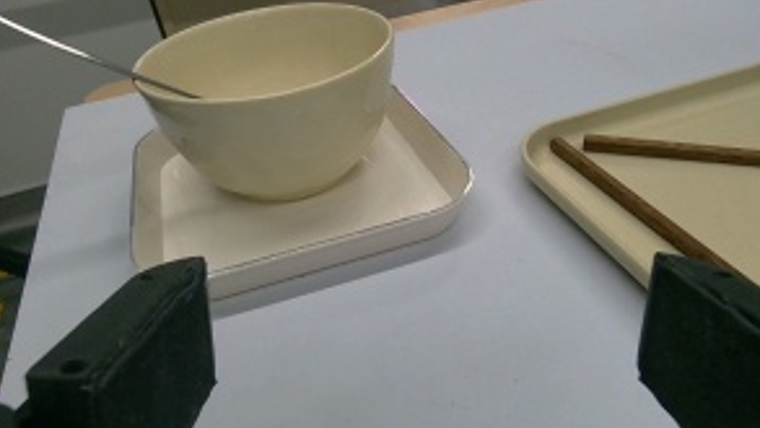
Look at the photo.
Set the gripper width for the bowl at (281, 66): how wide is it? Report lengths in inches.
The bowl at (281, 66) is approximately 4 inches in width.
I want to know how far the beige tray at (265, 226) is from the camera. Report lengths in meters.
Seen from the camera, the beige tray at (265, 226) lies at a depth of 0.26 meters.
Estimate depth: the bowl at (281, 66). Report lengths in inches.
The distance from the camera to the bowl at (281, 66) is 12 inches.
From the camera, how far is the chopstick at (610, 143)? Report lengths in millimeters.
Relative to the camera, the chopstick at (610, 143) sits at a depth of 273 millimeters.
